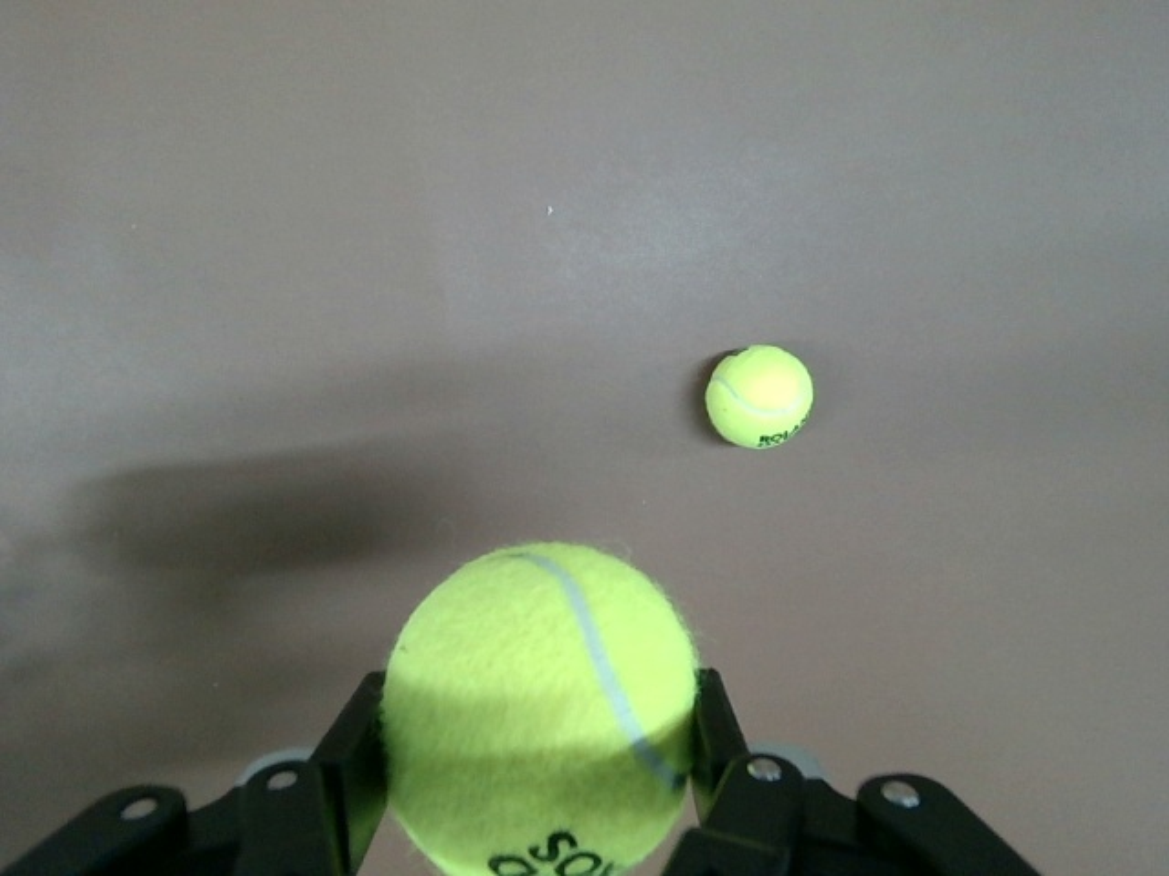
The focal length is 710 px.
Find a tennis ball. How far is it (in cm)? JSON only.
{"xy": [541, 674], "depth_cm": 12.6}
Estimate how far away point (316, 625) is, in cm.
50.2
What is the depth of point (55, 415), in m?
0.461
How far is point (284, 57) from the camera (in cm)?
43.3
